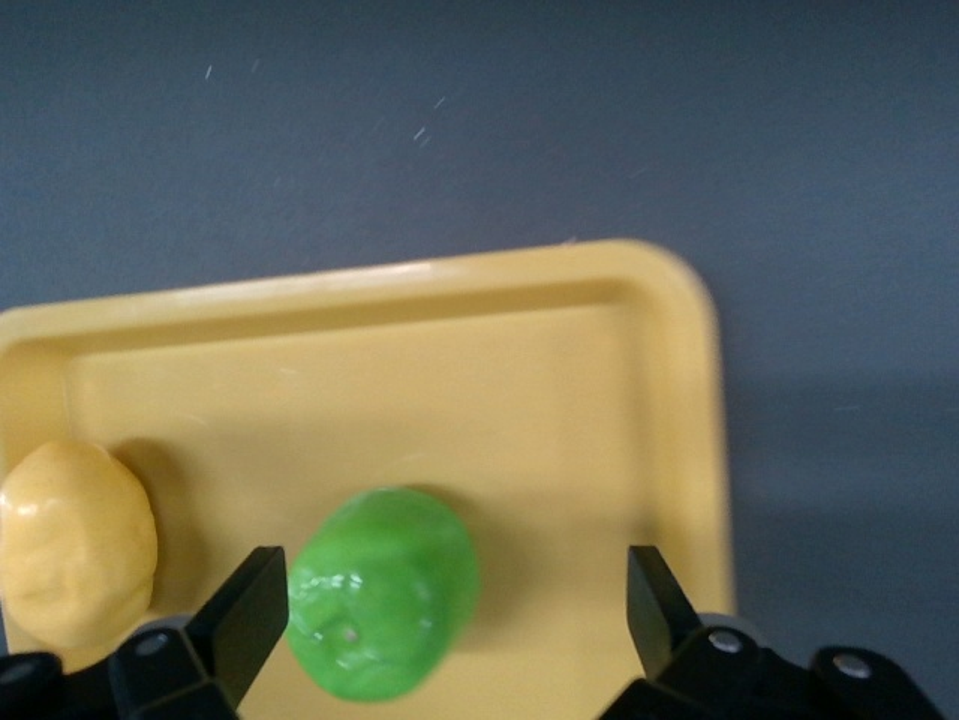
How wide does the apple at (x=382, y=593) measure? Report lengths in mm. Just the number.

65

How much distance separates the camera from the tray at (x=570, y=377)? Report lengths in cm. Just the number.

25.3

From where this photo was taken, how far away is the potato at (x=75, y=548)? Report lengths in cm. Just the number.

23.6

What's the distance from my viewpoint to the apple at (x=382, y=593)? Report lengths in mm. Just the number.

201

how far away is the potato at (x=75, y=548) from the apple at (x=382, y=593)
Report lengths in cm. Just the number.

13.7

